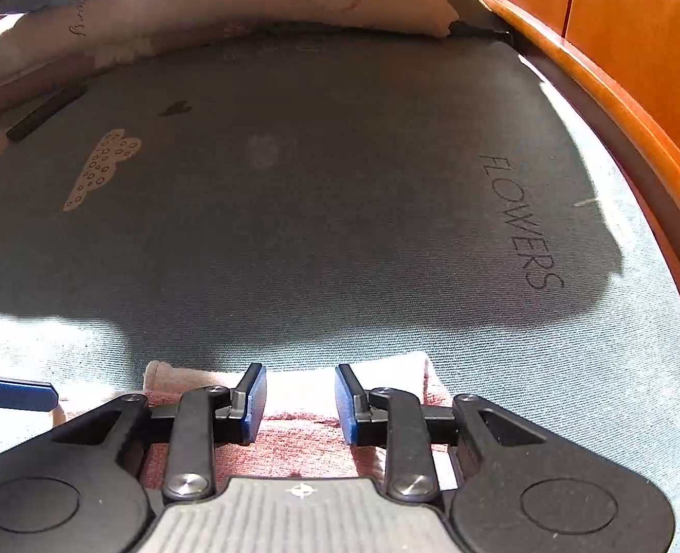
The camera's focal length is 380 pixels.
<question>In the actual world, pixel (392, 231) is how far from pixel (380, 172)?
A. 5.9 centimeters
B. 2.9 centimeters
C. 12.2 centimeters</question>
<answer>A.</answer>
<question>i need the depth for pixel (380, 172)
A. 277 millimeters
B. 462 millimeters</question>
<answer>A.</answer>
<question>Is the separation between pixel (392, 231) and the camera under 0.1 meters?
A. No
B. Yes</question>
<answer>A.</answer>
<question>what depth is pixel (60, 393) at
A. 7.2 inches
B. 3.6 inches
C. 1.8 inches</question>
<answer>A.</answer>
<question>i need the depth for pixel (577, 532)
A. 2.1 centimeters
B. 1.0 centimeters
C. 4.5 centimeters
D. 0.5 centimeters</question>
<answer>C.</answer>
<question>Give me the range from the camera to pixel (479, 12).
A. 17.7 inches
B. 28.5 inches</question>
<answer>A.</answer>
